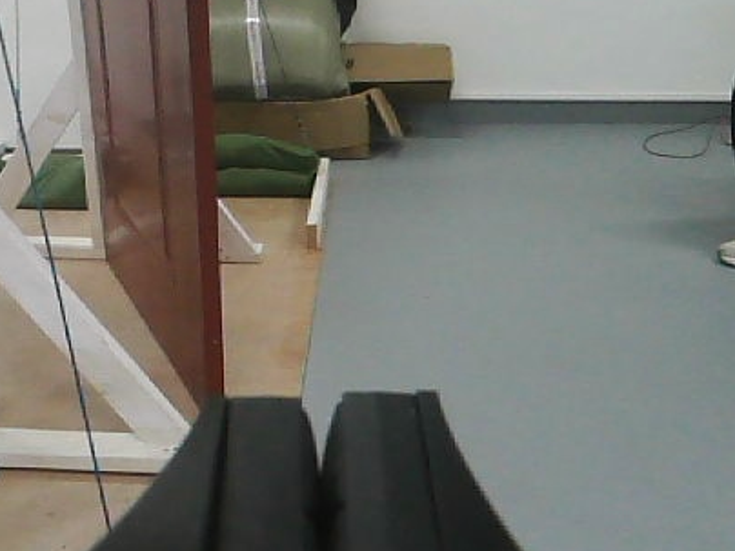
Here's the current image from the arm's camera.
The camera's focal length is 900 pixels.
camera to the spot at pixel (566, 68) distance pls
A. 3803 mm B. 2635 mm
A. 3803 mm
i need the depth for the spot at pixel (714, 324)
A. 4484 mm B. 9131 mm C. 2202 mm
C. 2202 mm
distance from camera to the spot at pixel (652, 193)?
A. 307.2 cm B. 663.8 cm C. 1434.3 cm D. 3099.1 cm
A. 307.2 cm
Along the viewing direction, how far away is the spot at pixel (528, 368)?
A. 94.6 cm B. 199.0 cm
B. 199.0 cm
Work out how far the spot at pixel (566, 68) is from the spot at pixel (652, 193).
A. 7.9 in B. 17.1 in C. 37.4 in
C. 37.4 in
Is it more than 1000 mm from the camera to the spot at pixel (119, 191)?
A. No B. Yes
B. Yes
